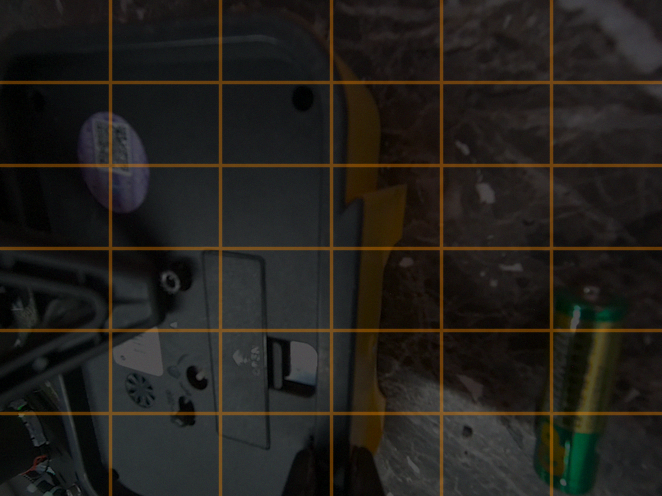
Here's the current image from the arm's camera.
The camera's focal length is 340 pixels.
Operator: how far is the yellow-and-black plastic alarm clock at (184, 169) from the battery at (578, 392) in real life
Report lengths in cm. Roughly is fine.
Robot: Approx. 11 centimeters
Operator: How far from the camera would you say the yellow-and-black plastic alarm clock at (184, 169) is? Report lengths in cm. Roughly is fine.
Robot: Approx. 9 centimeters
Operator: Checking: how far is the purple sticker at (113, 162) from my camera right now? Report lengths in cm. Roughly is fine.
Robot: Approx. 10 centimeters
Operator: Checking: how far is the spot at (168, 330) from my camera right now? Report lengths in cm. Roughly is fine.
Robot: Approx. 11 centimeters
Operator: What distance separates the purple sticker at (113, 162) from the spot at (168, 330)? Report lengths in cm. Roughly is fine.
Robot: Approx. 5 centimeters
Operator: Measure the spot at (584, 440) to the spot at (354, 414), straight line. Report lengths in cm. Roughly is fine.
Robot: Approx. 6 centimeters
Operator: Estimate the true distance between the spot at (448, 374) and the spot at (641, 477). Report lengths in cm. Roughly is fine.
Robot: Approx. 5 centimeters
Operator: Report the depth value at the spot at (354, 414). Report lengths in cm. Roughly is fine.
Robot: Approx. 8 centimeters
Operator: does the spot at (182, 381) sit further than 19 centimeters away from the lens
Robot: No
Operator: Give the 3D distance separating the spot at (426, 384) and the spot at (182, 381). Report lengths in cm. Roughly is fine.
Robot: Approx. 8 centimeters
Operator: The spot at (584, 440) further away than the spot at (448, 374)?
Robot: No
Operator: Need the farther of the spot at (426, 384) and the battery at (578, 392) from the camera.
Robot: The spot at (426, 384)
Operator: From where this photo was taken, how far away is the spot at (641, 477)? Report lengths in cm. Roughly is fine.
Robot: Approx. 8 centimeters
